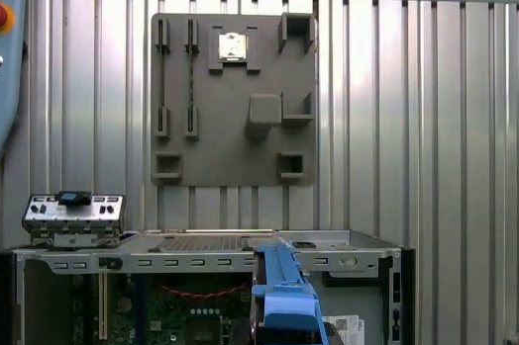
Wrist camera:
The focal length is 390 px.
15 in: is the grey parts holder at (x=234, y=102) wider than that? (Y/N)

N

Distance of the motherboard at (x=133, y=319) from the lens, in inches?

Approx. 18.7 in

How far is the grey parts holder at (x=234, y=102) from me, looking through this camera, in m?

Approx. 0.493 m

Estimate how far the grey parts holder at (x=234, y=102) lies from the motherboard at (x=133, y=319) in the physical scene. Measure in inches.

Approx. 11.7 in

